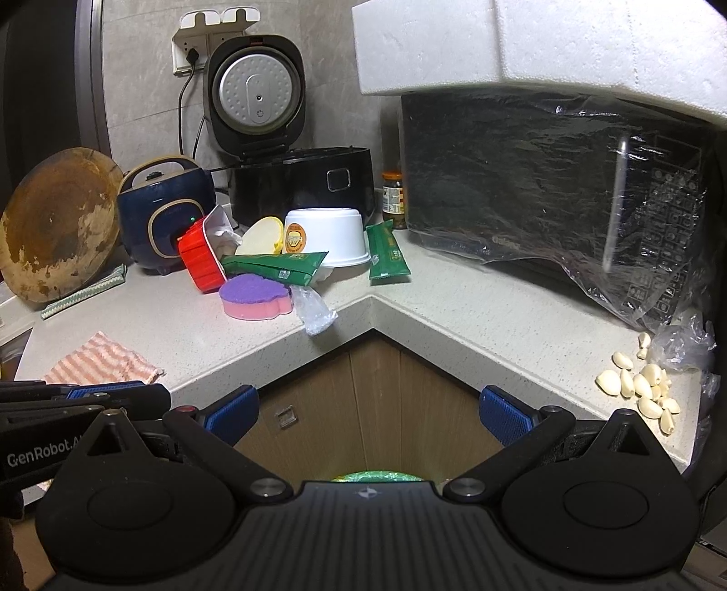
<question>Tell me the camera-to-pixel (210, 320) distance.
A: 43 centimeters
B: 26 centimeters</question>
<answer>A</answer>
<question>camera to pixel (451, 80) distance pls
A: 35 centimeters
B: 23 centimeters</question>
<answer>A</answer>
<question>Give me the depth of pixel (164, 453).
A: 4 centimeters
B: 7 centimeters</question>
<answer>B</answer>
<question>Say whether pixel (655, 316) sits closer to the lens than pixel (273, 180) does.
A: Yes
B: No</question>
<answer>A</answer>
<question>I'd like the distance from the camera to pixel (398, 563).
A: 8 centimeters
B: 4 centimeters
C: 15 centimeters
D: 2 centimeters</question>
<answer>B</answer>
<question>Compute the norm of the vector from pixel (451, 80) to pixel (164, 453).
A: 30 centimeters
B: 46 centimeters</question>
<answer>B</answer>
